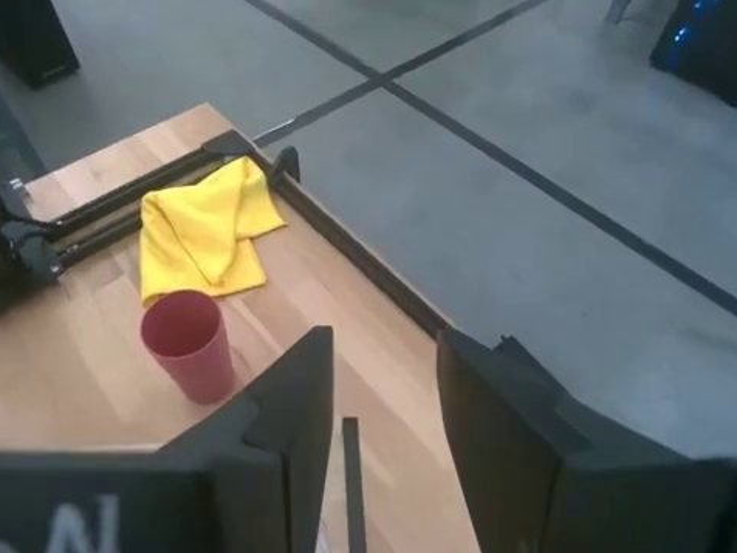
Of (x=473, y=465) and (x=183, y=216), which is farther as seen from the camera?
(x=183, y=216)

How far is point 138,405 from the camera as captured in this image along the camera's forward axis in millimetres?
551

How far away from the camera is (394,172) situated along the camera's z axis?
2.20 meters

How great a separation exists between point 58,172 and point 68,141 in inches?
69.45

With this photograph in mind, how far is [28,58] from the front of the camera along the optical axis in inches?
91.45

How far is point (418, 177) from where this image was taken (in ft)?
7.20

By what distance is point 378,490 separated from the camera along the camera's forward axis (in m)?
0.52

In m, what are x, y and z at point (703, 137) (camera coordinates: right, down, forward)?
(1.601, -0.667, 2.467)

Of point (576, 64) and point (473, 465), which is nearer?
point (473, 465)

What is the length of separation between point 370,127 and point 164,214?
1.85m

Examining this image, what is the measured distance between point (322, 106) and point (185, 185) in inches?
73.96

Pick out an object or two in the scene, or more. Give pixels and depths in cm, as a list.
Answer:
- yellow cloth [205,230]: 66.6 cm

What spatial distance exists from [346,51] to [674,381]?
87.59 inches

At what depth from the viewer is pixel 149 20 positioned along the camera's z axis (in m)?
2.86

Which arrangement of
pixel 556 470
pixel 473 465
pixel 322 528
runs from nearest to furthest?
pixel 556 470 < pixel 473 465 < pixel 322 528

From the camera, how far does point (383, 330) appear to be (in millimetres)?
628

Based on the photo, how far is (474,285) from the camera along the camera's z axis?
1.86 m

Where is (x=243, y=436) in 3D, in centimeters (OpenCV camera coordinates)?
(-1.6, 2.0, 6.2)
